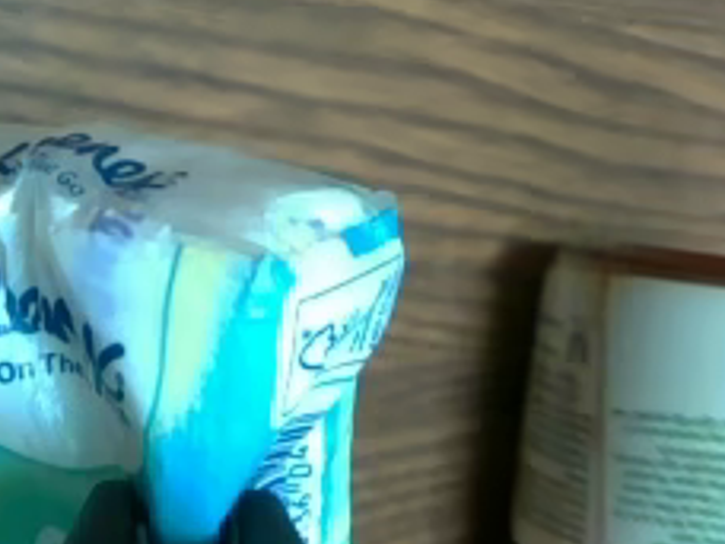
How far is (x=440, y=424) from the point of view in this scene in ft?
0.707

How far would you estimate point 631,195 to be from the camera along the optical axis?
24.4cm

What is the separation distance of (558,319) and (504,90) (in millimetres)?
47

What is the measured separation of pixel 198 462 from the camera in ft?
0.282

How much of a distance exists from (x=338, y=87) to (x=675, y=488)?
3.48 inches

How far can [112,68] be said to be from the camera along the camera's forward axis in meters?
0.156

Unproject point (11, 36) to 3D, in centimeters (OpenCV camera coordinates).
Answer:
(-5.2, -3.5, 14.5)

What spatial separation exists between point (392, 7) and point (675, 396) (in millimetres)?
83

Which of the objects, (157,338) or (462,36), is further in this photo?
(462,36)

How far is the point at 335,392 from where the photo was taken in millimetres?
103

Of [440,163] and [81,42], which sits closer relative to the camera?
[81,42]

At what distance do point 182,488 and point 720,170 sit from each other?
0.686 ft

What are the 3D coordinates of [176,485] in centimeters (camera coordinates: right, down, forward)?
(-1.6, 1.8, 8.6)

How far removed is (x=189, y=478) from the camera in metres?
0.086

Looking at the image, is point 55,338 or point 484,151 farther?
point 484,151

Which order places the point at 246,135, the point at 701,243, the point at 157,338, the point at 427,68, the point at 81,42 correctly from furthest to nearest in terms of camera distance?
1. the point at 701,243
2. the point at 427,68
3. the point at 246,135
4. the point at 81,42
5. the point at 157,338

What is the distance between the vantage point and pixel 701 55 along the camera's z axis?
0.829 ft

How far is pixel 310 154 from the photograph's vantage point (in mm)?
183

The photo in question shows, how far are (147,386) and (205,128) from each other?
89mm

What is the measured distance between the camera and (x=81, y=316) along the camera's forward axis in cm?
9.0

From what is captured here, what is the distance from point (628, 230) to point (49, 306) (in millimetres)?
175

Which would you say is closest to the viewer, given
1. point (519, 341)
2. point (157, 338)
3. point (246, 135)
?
point (157, 338)

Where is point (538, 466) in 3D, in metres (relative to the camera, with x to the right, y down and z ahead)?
(0.032, 0.036, 0.205)
